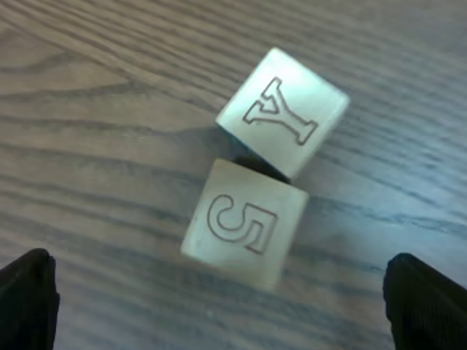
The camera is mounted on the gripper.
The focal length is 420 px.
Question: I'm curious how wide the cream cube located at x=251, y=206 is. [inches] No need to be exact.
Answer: About 1in

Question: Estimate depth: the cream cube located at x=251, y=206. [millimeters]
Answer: About 126mm

